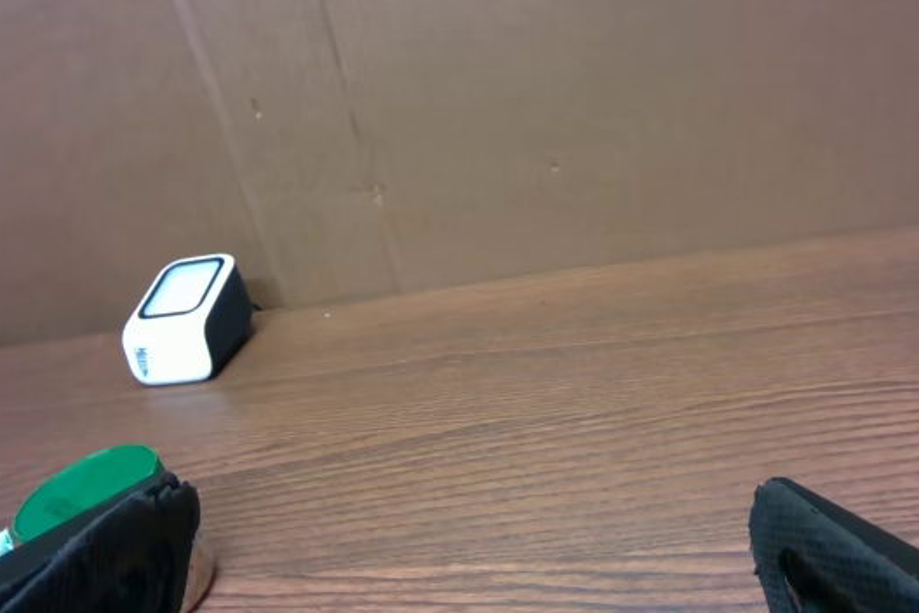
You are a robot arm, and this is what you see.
How far left/right must the TCP travel to sit in line with the green cap? Give it in centimetres. No need to be exact. Write numbers in words.
Answer: Nineteen centimetres to the left.
What distance along the pointing axis separates the jaws from the green cap? Give it in centimetres. No need to be exact. Write numbers in words.
Answer: Sixteen centimetres.
